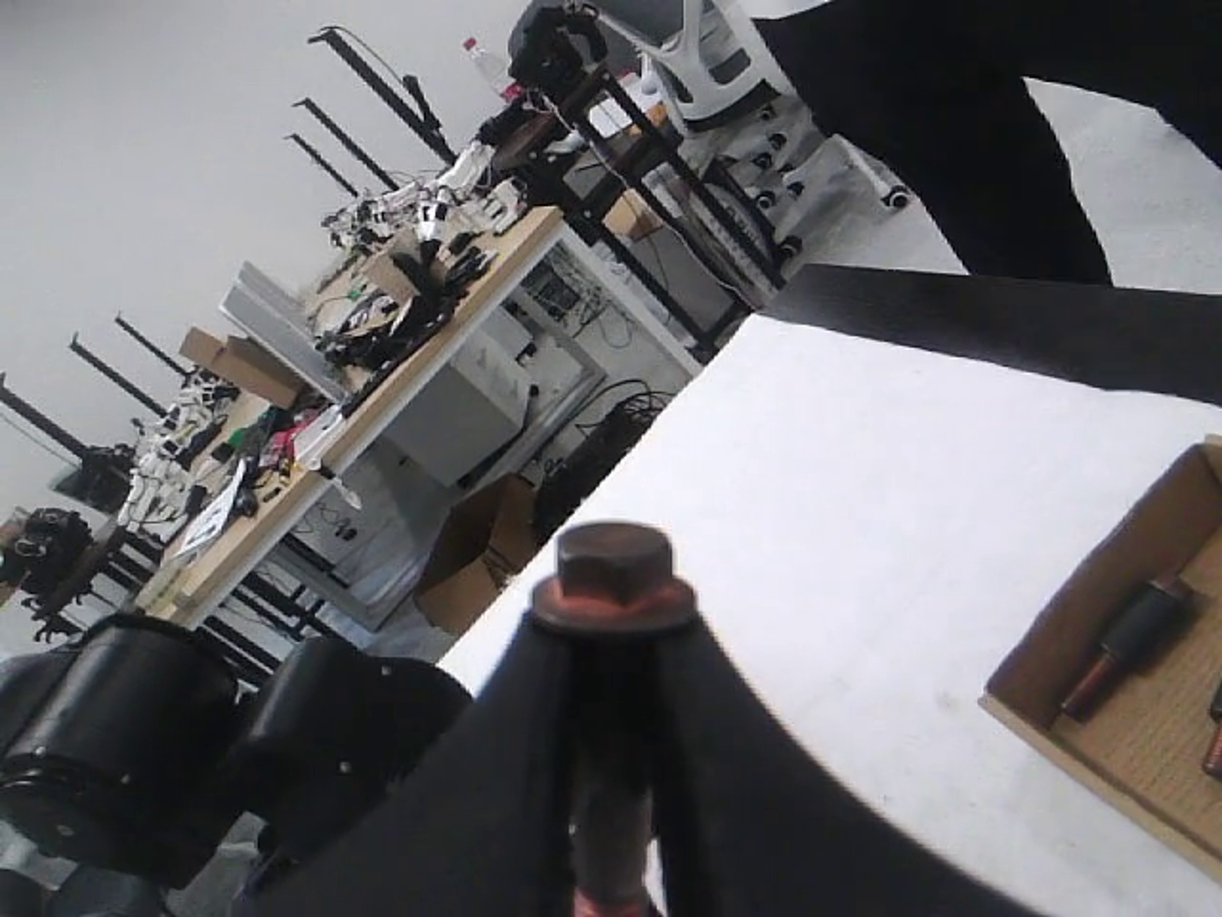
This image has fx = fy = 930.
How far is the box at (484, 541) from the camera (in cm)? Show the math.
True size ≈ 41.2 cm
Endpoints: (422, 611), (532, 489)
Size in the image = √((532 - 422)² + (611 - 489)²) = 164 px
Depth = focal length · true size / size in the image = 930 · 41.2 / 164 = 233.6 cm
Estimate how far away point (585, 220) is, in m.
2.106
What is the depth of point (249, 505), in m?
1.968
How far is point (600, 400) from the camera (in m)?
3.153
